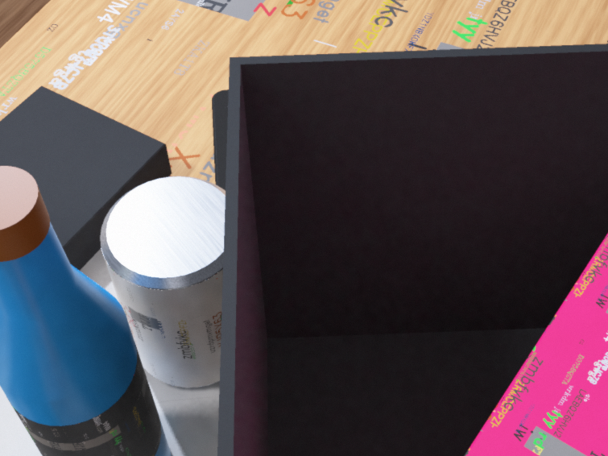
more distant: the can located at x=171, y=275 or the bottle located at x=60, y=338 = the can
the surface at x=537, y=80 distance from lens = 14.7 inches
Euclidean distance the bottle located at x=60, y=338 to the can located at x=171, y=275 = 3.7 inches
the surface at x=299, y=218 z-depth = 17.3 inches
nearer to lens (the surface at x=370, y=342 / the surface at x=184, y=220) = the surface at x=184, y=220
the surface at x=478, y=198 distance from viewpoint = 17.0 inches
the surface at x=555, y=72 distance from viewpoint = 14.5 inches
